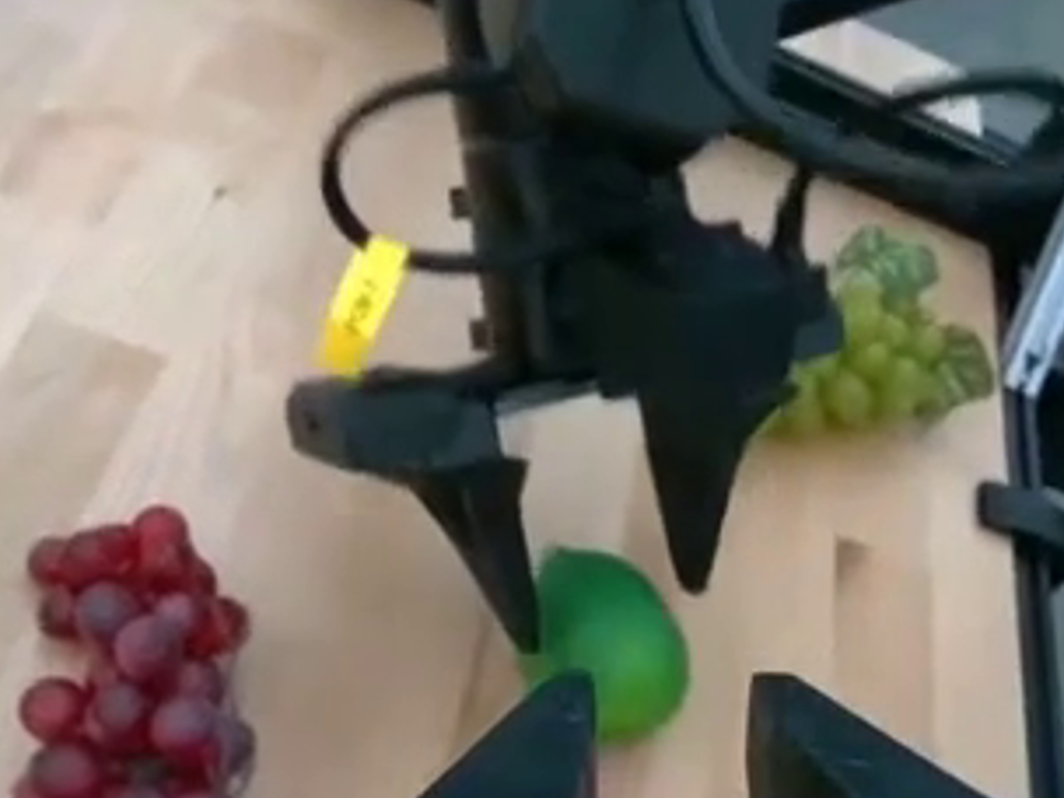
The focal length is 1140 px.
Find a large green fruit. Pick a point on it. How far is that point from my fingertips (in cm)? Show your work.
Where the fingertips would meet: pixel (670, 738), depth: about 11.0 cm
Large green fruit: pixel (607, 621), depth: about 37.5 cm
Ahead = object depth - fingertip depth = 37.5 - 11.0 = 26.5 cm
Right of the fingertips: about 0.4 cm
Down from the fingertips: about 0.8 cm
Distance = sqrt(ahead^2 + right^2 + down^2) = sqrt(26.5^2 + 0.4^2 + 0.8^2) = 26.5 cm
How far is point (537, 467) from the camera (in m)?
0.455
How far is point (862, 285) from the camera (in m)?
0.503
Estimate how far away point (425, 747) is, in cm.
37.7
